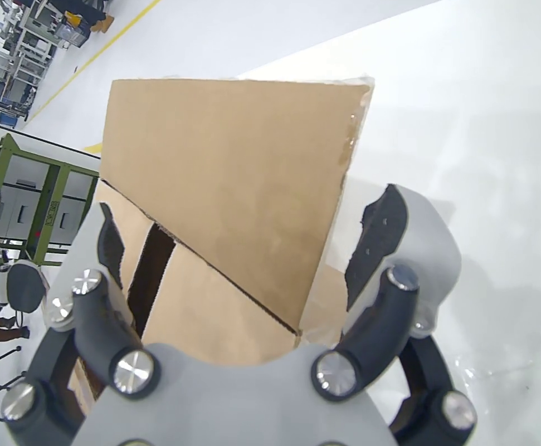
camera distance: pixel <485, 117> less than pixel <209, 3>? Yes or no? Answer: Yes.
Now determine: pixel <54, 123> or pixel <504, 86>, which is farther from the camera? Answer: pixel <54, 123>
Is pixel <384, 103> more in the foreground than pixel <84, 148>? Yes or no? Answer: Yes.
